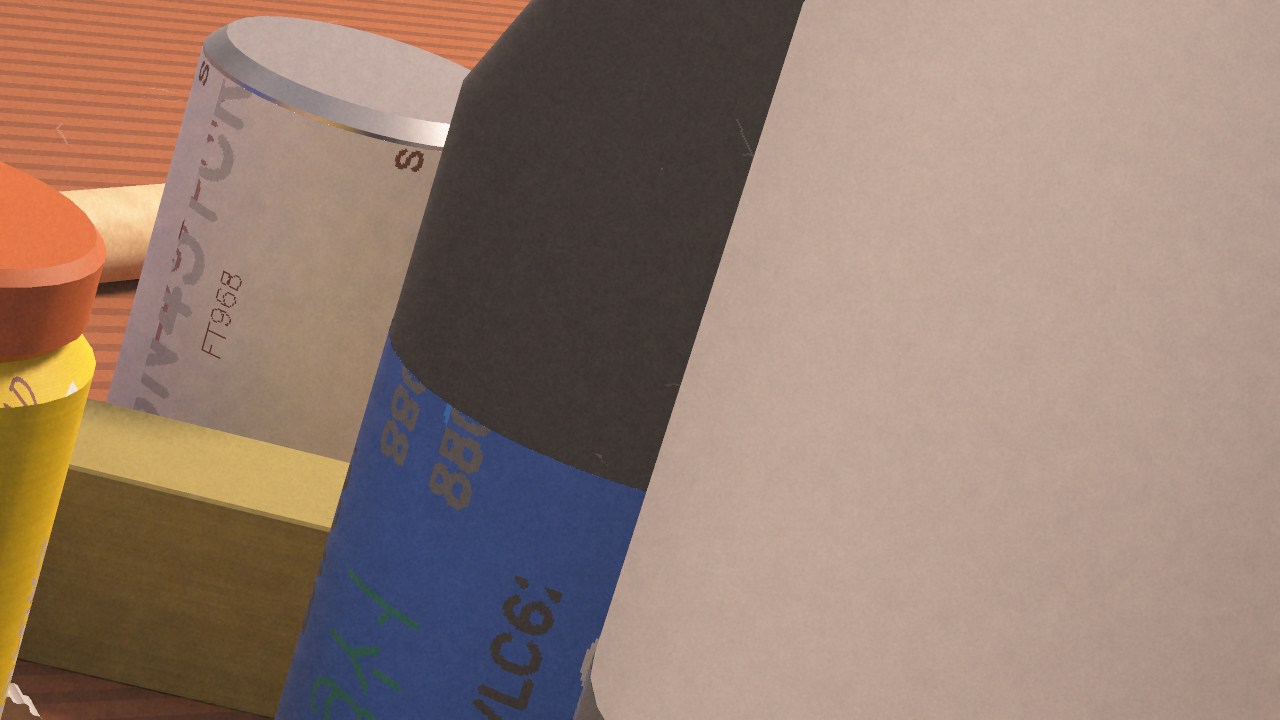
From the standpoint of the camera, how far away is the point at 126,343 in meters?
0.825

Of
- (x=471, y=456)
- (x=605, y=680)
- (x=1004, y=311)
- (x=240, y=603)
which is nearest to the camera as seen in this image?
(x=1004, y=311)

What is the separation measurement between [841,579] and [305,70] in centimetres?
44.7

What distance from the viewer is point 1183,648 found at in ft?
1.191

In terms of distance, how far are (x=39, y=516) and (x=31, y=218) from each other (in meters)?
0.045

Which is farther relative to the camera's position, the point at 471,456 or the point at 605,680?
the point at 471,456

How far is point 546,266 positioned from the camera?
1.591 feet

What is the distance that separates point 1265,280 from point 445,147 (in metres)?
0.181

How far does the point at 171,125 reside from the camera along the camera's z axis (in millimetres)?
1133

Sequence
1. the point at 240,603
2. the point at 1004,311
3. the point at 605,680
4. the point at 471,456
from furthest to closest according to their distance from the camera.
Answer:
the point at 240,603 > the point at 471,456 > the point at 605,680 > the point at 1004,311

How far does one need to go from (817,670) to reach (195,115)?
0.455m

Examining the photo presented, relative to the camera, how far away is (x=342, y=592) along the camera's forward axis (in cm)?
51.5

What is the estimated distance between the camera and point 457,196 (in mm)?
498

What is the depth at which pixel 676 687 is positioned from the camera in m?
0.386

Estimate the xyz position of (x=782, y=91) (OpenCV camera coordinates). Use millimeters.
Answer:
(15, -28, 387)

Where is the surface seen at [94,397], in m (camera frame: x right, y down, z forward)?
(-0.131, 0.009, 0.894)

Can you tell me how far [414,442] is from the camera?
19.77 inches

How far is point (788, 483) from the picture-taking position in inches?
14.73

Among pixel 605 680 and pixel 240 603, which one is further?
pixel 240 603

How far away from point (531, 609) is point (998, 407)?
0.146 m

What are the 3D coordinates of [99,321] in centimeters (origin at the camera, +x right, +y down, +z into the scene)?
(-13.8, -1.0, 94.7)

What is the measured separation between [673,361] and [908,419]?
0.120 metres
